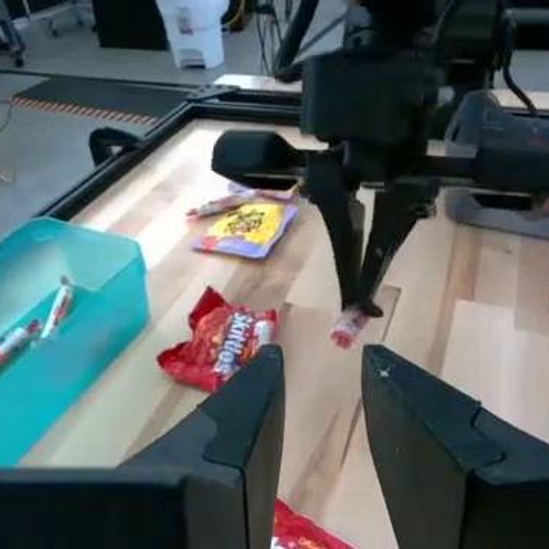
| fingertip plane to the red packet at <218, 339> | 23.0 cm |
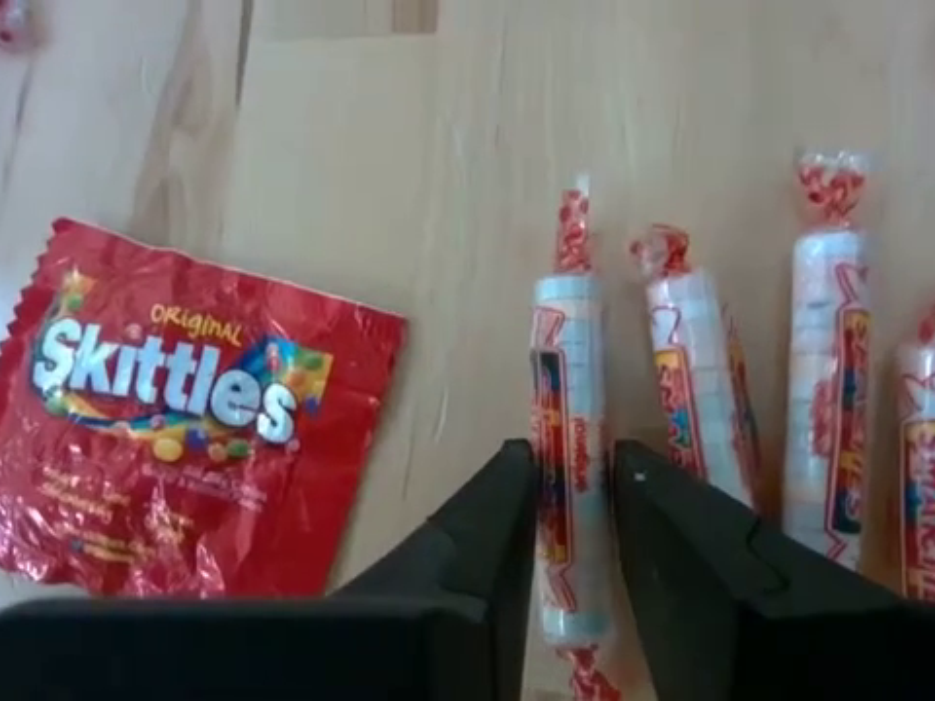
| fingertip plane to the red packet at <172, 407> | 1.6 cm |
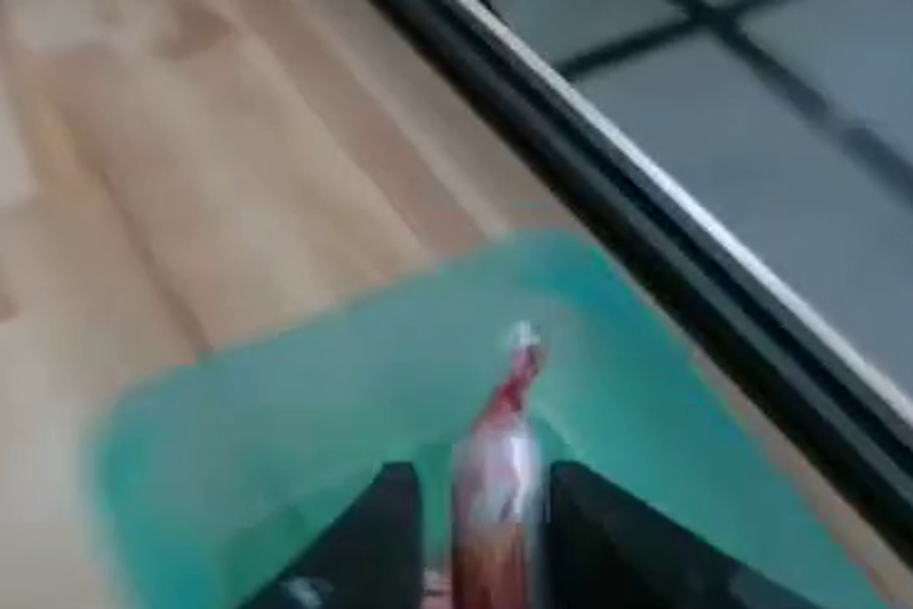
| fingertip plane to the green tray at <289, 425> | 9.2 cm |
